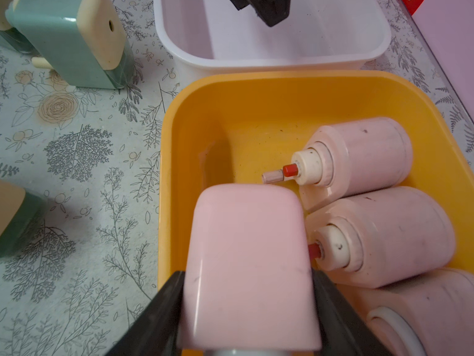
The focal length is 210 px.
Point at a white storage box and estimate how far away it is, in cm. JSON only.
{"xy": [335, 33], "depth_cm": 29.5}
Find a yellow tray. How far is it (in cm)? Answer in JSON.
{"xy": [238, 121], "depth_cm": 22.1}
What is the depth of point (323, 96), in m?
0.213
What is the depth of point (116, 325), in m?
0.167
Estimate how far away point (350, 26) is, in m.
0.272
